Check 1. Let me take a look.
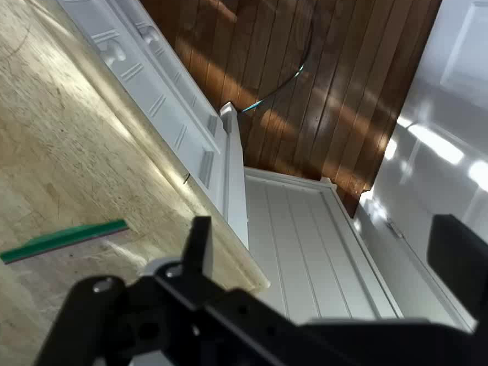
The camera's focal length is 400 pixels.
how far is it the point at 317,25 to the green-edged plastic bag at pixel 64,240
approximately 111.7cm
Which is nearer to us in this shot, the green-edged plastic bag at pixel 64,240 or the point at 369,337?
the point at 369,337
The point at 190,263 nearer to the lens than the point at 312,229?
yes
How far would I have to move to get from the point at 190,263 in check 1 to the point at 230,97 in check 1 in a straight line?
approximately 133.2cm
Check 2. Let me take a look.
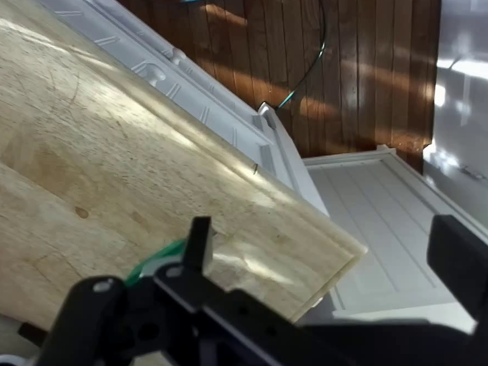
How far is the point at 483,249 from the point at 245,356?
approximately 8.9cm
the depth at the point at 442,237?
approximately 14.9cm
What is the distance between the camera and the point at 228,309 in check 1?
approximately 9.2cm
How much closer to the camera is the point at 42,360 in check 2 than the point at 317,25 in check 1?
124.4cm
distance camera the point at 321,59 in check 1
approximately 137.2cm
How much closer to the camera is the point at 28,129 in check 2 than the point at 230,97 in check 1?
96.3cm
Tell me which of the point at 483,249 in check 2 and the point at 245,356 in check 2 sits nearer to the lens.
the point at 245,356 in check 2
